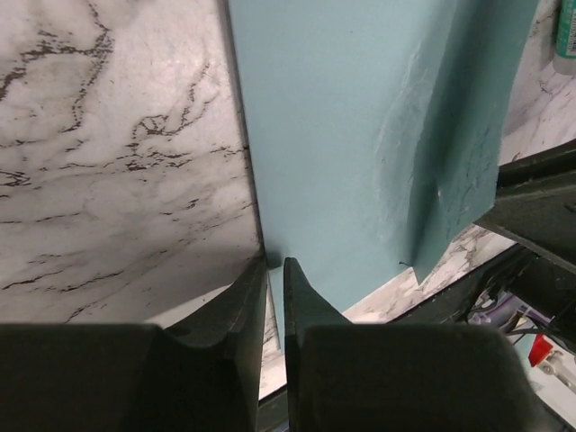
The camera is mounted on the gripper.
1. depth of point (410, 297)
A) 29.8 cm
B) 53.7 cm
A
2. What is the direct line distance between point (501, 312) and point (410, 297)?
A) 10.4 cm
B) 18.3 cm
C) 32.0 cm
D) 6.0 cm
C
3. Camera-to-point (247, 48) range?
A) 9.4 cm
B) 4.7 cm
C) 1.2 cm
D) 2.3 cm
A
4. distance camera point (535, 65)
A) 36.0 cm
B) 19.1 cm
B
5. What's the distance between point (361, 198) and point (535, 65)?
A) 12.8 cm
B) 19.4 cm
A
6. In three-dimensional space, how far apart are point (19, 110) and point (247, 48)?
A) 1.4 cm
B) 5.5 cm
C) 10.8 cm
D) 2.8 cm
B
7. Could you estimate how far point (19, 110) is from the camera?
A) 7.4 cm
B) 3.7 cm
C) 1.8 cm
A
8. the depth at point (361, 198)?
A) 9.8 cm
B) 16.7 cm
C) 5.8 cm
B
